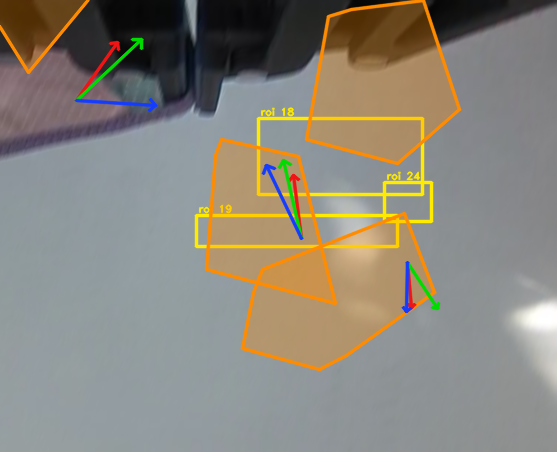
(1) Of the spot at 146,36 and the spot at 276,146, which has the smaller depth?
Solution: spot at 146,36
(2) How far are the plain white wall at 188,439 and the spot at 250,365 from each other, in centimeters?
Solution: 14.4
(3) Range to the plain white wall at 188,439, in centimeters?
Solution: 75.9
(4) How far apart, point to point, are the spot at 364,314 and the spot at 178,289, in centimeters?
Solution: 26.8
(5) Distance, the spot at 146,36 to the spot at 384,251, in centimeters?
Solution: 70.6
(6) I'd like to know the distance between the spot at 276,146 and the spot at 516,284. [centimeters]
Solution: 41.7
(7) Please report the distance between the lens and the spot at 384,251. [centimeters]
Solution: 77.9
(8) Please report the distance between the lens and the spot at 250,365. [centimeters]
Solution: 76.8
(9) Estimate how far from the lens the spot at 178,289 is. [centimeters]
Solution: 77.1
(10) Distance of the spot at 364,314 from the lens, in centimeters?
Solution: 77.5
